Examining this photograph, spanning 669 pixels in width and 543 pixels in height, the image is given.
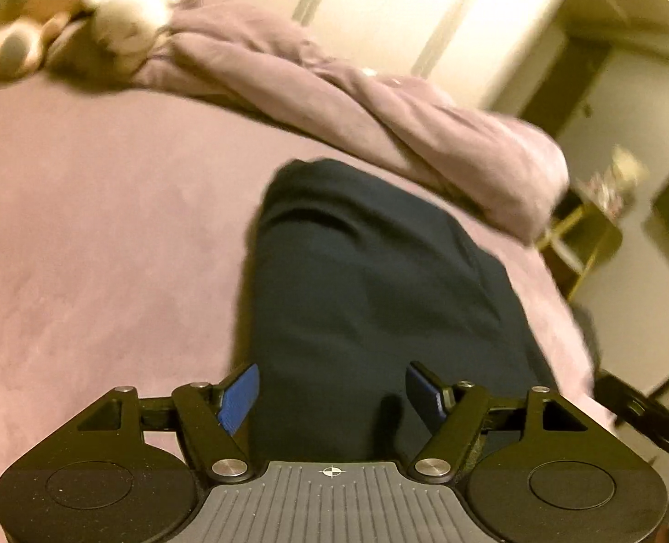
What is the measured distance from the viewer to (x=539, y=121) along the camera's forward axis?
2.900m

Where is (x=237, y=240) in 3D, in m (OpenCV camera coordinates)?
(-0.107, -0.034, 0.371)

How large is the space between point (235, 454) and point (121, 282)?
0.875ft

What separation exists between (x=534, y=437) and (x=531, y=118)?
405.5 centimetres

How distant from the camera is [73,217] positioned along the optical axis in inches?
11.35

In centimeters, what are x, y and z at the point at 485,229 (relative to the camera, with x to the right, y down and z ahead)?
(33.5, -9.6, 70.8)

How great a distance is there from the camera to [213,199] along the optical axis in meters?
0.408

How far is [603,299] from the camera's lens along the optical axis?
5.493 ft

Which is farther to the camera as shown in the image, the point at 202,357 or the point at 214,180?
the point at 214,180

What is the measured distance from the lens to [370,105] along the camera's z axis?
657 mm

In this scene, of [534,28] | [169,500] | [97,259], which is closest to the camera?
[169,500]

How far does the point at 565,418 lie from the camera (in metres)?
0.071

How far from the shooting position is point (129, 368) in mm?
219

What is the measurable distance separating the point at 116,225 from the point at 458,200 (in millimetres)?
678

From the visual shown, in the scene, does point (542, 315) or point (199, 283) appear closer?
point (199, 283)

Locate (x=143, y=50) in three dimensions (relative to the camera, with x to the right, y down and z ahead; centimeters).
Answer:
(-39.7, -46.8, 52.8)

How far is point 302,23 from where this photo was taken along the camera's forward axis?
169.4cm

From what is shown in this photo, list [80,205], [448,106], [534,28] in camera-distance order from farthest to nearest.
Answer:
[534,28], [448,106], [80,205]

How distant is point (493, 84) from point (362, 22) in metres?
0.907

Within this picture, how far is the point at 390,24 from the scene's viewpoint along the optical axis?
165.7cm

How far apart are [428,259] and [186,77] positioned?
2.107 ft

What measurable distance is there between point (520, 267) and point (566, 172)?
331 mm

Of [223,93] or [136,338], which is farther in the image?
[223,93]
